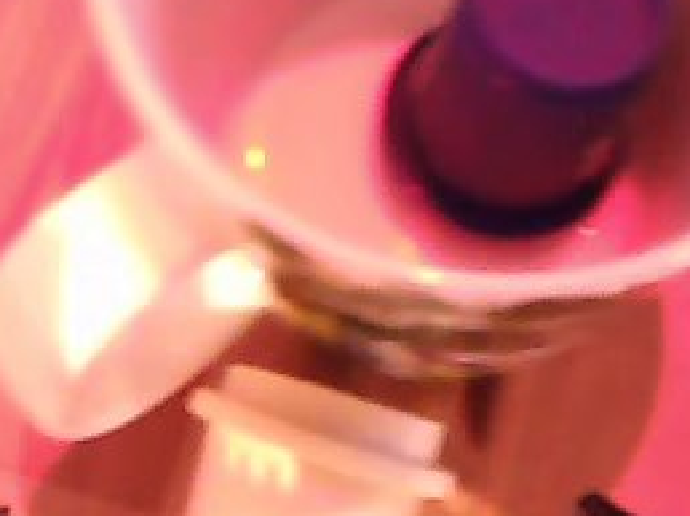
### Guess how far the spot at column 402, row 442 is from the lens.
Approx. 16.1 centimetres

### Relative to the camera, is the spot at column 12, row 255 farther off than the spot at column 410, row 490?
No

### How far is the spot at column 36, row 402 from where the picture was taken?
Approx. 13.1 centimetres

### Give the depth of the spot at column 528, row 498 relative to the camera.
Approx. 18.5 centimetres

